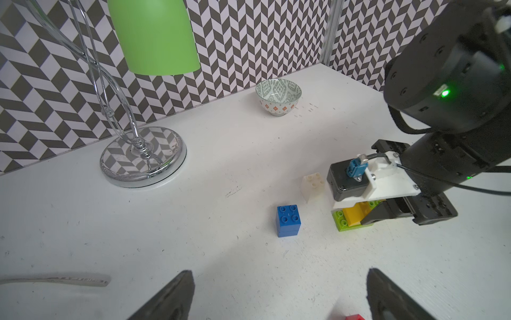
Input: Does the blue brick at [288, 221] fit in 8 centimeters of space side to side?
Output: Yes.
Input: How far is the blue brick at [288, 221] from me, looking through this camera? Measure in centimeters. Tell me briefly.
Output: The blue brick at [288, 221] lies at roughly 26.0 centimeters from the camera.
